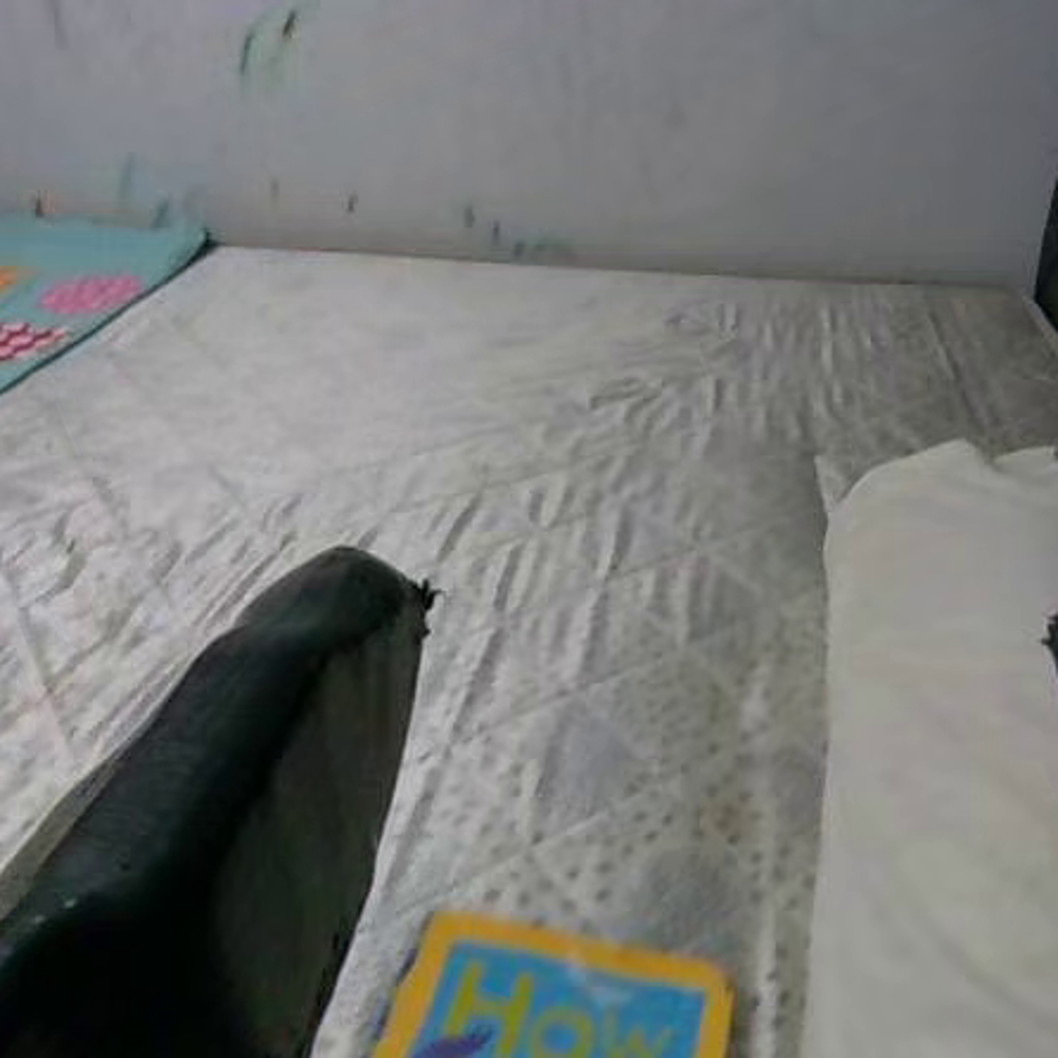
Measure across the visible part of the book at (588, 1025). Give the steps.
Physical span ~ 16.3 cm
Edges: (385, 1025), (727, 1025)
Apparent span = 727 - 385 = 342 px
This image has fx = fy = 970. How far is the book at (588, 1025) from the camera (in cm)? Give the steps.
Distance = focal length * physical span / apparent span = 970 * 16.3 / 342 = 46.2 cm
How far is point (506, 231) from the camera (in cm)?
142.2
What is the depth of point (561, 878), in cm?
54.0
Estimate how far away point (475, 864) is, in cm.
54.5
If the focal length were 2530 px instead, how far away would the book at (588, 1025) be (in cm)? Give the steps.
Distance = focal length * physical span / apparent span = 2530 * 16.3 / 342 = 120.6 cm
